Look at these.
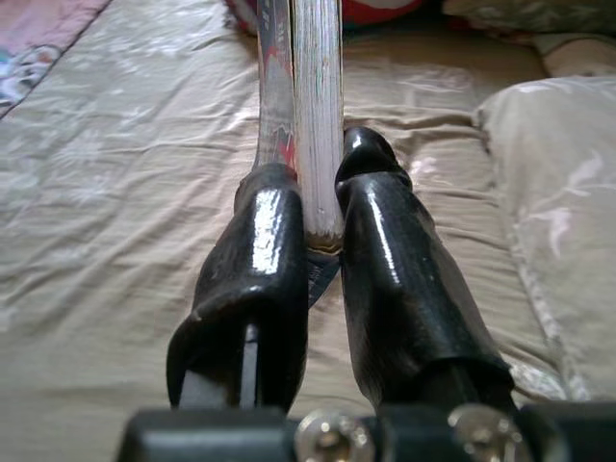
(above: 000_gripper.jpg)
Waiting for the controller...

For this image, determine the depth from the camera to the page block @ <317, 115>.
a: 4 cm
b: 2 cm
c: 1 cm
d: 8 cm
d
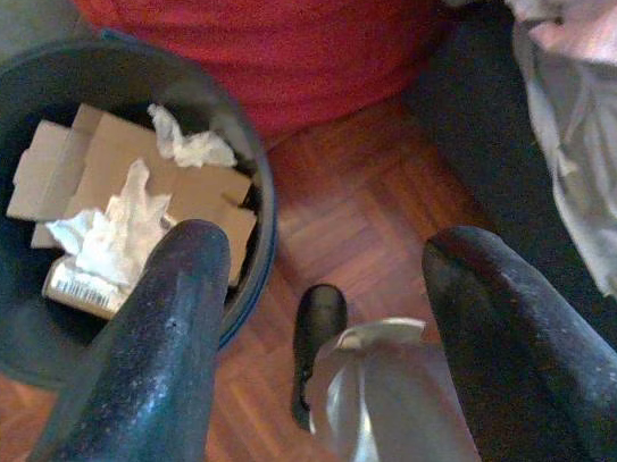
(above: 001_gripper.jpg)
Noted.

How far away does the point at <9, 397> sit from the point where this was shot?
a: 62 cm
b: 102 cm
a
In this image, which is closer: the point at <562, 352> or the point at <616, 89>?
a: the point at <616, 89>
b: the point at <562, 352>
b
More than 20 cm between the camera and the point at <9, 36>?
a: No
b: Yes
b
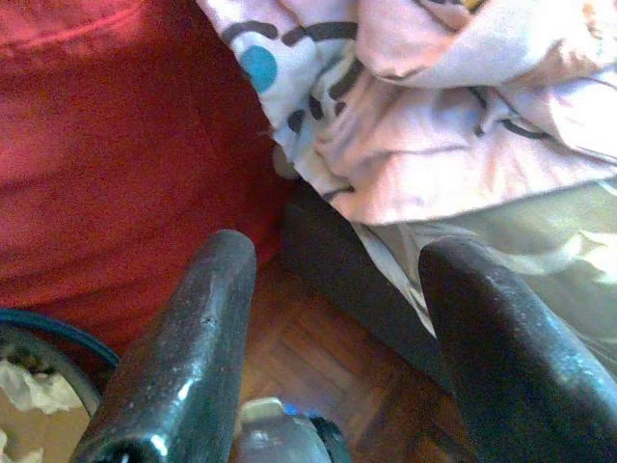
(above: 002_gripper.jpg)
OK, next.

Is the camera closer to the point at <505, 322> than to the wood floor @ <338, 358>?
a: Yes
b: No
a
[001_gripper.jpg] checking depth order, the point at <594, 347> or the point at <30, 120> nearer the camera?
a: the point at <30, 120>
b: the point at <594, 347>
b
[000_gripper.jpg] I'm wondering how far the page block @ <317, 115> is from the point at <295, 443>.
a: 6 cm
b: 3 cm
a
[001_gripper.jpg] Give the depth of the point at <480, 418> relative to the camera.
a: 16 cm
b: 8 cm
b
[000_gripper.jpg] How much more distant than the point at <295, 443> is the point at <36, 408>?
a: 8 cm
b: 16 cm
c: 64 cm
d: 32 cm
d
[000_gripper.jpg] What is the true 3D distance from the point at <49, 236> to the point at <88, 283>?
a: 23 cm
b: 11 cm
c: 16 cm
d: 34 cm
b
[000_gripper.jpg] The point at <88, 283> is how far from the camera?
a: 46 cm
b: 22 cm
a
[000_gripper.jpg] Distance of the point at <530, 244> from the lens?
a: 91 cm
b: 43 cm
b
